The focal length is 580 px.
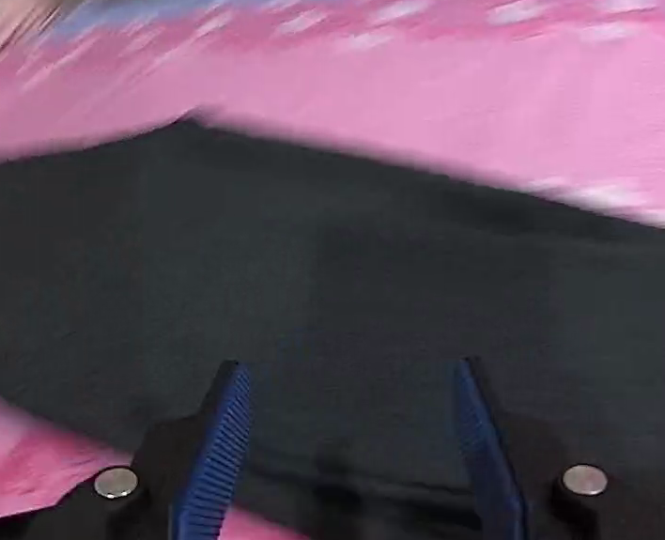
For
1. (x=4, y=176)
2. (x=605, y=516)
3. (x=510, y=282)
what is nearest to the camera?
(x=605, y=516)

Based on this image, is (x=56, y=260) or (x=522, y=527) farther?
(x=56, y=260)

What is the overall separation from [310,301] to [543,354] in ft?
0.304

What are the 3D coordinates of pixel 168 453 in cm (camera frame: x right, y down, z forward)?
(-2.7, 3.0, 8.8)

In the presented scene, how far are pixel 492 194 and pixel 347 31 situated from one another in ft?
0.791

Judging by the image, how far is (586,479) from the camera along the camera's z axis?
75 millimetres

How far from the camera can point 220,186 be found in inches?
11.65

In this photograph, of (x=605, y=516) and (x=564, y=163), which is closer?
(x=605, y=516)

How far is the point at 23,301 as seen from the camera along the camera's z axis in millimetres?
270

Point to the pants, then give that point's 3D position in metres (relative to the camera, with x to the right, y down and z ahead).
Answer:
(354, 287), at (0.009, 0.007, 0.231)

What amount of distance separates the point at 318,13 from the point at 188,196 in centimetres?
25.3

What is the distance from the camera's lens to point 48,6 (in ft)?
2.440

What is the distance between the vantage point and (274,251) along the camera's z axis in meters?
0.256

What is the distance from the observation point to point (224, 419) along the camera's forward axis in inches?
3.95

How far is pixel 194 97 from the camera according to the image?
15.65 inches

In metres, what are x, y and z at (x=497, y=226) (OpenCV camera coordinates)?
(0.069, -0.018, 0.235)

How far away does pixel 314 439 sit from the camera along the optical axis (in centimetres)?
18.6

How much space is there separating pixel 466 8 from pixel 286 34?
147 millimetres

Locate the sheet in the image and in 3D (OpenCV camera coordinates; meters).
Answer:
[542,79], at (0.125, -0.112, 0.315)
